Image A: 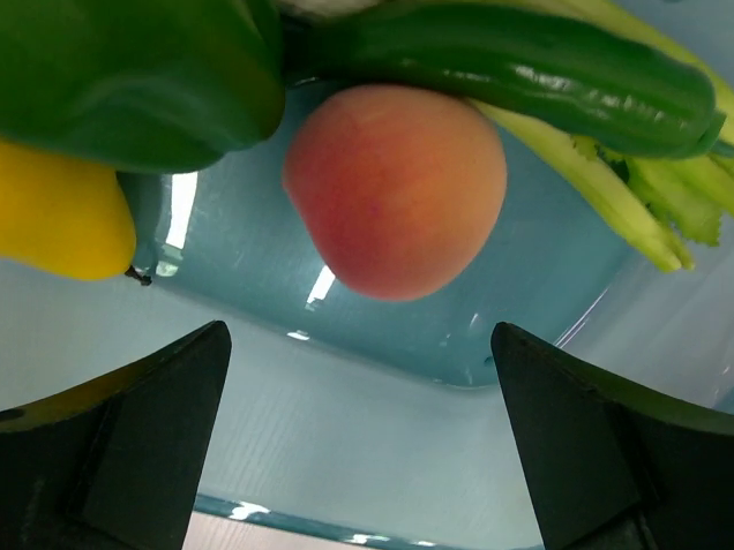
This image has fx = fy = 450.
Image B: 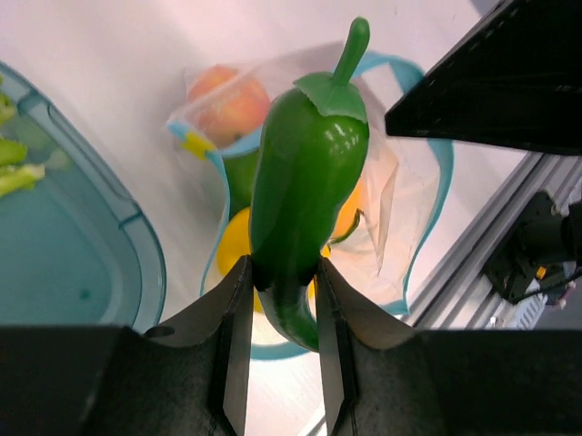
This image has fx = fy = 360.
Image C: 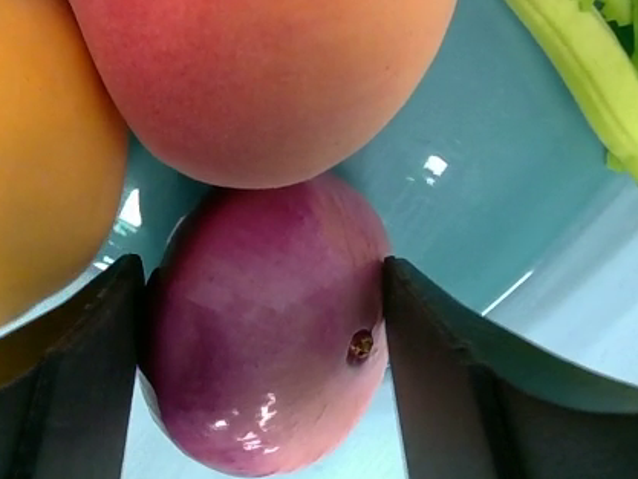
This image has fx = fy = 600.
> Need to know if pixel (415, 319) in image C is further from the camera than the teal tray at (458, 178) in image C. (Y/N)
N
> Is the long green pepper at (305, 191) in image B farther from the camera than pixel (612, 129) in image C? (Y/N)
N
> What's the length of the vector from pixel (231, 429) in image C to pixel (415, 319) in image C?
about 4.6 centimetres
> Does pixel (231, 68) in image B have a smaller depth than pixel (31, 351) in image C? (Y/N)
N
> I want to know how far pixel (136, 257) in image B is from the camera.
about 23.2 centimetres
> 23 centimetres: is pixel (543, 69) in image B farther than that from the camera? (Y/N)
N
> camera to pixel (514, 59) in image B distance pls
about 13.3 centimetres
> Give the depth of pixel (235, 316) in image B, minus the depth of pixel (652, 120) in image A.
-5.3 centimetres
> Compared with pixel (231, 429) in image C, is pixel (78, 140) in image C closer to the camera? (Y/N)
Y
